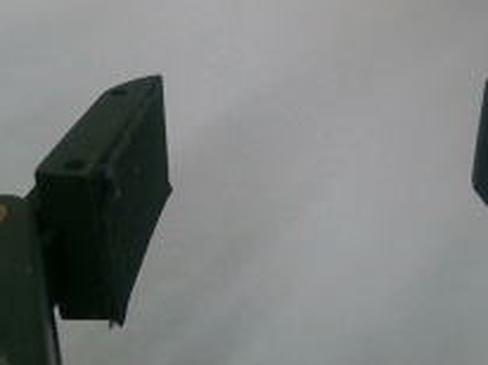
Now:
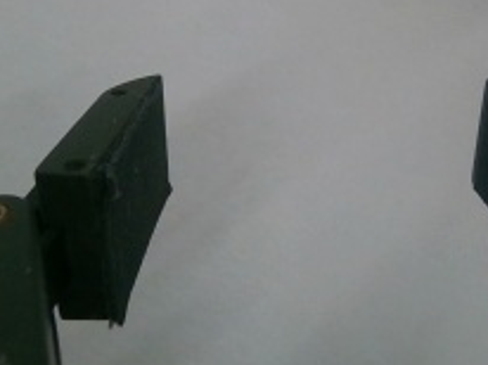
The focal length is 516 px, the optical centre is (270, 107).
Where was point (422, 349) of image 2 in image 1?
[414, 356]
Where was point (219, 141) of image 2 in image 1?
[194, 158]
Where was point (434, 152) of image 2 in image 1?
[421, 153]
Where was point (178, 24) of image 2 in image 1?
[151, 46]
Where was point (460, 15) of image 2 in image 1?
[445, 10]
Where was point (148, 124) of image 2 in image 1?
on the gripper
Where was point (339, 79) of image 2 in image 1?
[319, 86]
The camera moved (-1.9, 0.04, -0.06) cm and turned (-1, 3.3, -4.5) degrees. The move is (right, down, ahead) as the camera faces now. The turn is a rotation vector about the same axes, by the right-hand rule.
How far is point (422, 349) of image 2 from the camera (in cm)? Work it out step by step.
Match in image 1: (414, 356)
Lens distortion: small
Corrected for the turn = (414, 356) rotated by (1, -3.3, 4.5) degrees = (362, 351)
Parallax in x = 362 - 422 = -60 px
Pixels from centre = 362 - 270 = 92 px
Depth = (focal length × move right - pixels from centre × move ahead) / parallax = (516 × (-1.9) - 92 × (-0.06)) / (-60) = (-980.4 - (-5.52)) / (-60) = -974.88 / (-60) = 16.2 cm
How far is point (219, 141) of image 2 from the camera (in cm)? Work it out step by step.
Match in image 1: (194, 158)
Lens distortion: small
Corrected for the turn = (194, 158) rotated by (1, -3.3, 4.5) degrees = (160, 142)
Parallax in x = 160 - 219 = -59 px
Pixels from centre = 160 - 270 = -110 px
Depth = (focal length × move right - pixels from centre × move ahead) / parallax = (516 × (-1.9) - (-110) × (-0.06)) / (-59) = (-980.4 - 6.6) / (-59) = -987 / (-59) = 16.7 cm
